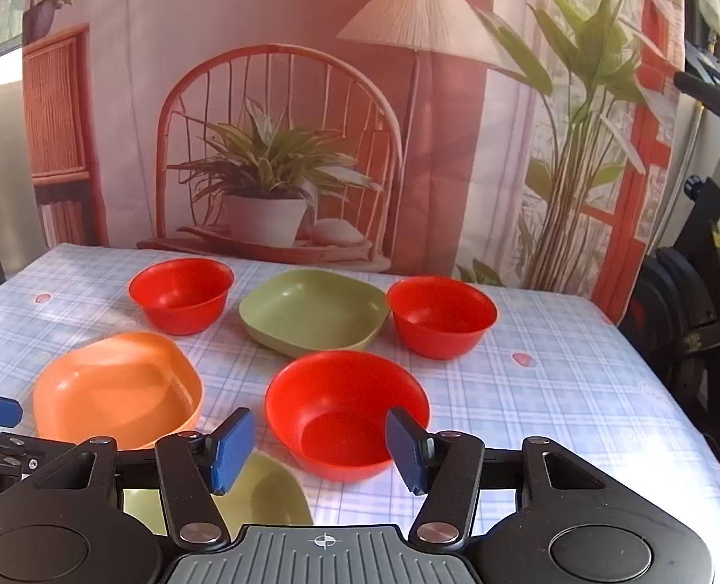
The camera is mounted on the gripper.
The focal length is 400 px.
- Give me the range from the camera to pixel (419, 412).
- It's about 11.3 inches away.
- Pixel (516, 408) and pixel (501, 60): which one is nearer to the camera?
- Should be pixel (516, 408).
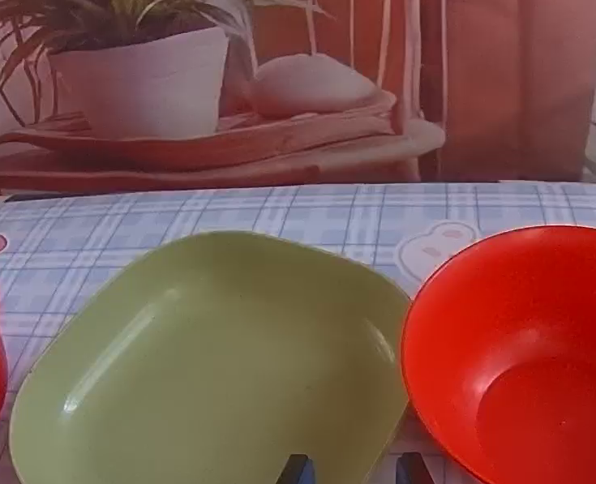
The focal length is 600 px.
- Give me the range from the camera to pixel (203, 226).
- It's about 13.5 inches away.
- Pixel (484, 375) and pixel (83, 74): which one is nearer to the camera?
- Should be pixel (484, 375).
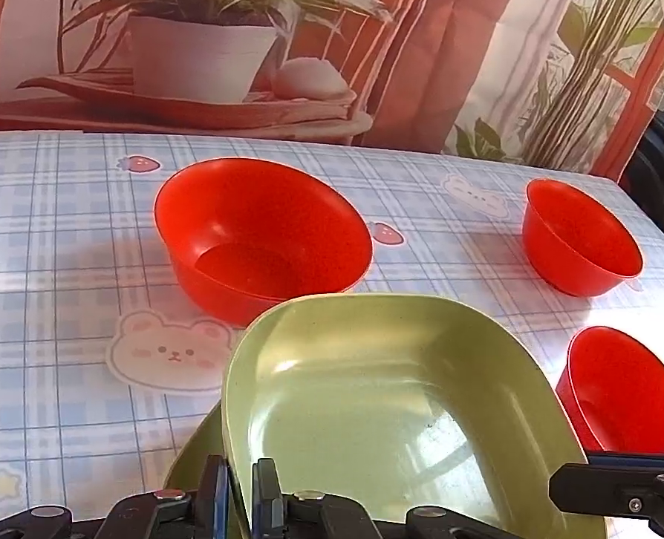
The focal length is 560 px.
- Give me the range from the camera to pixel (371, 330).
- It's about 8.5 inches away.
- Pixel (541, 243) and pixel (116, 242): which one is nearer to the camera?
- Should be pixel (116, 242).
